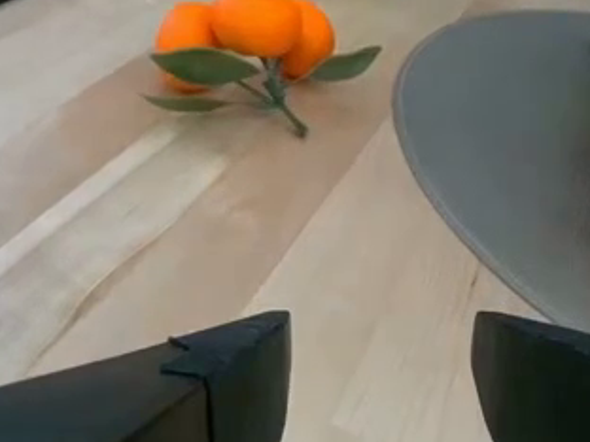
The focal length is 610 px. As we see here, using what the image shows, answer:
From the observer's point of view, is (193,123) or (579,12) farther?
(579,12)

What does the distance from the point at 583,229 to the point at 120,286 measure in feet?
0.694

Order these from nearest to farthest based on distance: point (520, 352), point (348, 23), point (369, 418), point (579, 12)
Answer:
point (520, 352) < point (369, 418) < point (348, 23) < point (579, 12)

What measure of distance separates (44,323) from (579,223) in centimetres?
23.9

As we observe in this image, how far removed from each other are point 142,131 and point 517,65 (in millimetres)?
248

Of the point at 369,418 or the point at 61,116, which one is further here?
the point at 61,116

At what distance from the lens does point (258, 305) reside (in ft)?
0.776

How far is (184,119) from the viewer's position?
31.9 centimetres

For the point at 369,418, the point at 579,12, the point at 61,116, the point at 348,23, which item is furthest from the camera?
the point at 579,12

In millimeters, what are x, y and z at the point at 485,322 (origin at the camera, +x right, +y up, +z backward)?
(33, -17, -103)

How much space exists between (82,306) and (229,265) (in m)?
0.058

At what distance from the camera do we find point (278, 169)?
0.981 feet

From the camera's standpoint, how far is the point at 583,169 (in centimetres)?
32.2

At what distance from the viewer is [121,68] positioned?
0.349 m

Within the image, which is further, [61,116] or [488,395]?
[61,116]

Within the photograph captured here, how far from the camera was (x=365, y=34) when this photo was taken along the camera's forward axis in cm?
41.4

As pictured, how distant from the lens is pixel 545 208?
11.61 inches

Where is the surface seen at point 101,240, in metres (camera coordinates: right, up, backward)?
(-0.078, -0.008, -0.252)

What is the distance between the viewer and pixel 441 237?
27.6 cm

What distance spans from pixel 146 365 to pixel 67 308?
172 mm

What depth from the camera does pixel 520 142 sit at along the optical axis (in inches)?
13.16

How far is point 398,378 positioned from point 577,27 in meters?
0.368

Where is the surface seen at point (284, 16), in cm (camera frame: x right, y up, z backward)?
(-0.5, 10.0, -30.1)
